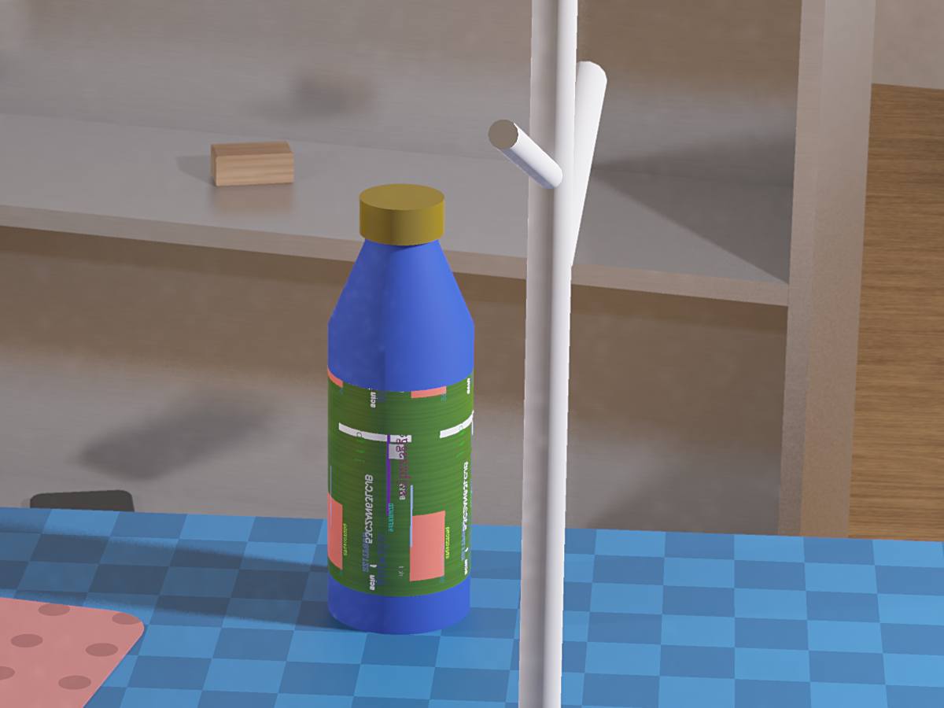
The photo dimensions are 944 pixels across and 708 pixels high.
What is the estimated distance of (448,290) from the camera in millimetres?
1328

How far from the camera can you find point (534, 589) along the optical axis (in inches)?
42.53

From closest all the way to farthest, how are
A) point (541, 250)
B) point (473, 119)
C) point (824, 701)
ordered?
point (541, 250) → point (824, 701) → point (473, 119)

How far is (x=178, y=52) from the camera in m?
2.490

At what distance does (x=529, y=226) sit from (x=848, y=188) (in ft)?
4.262

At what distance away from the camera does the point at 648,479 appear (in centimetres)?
250.3

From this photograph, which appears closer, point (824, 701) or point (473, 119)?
point (824, 701)

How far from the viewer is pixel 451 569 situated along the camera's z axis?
1356 millimetres

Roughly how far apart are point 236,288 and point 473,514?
0.724ft

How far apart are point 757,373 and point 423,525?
1133mm

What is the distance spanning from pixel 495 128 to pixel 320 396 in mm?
1640

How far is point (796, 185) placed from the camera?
2.210 meters

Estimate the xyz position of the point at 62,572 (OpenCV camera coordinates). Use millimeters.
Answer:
(-152, 81, 1404)

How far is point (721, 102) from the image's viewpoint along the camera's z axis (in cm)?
240.2

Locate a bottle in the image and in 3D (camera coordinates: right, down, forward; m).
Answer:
(400, 425), at (-0.025, 0.025, 1.328)

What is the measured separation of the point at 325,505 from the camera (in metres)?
2.573

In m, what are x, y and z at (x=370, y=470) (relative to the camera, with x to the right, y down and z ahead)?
(-0.036, 0.041, 1.336)

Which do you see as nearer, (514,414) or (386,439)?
(386,439)
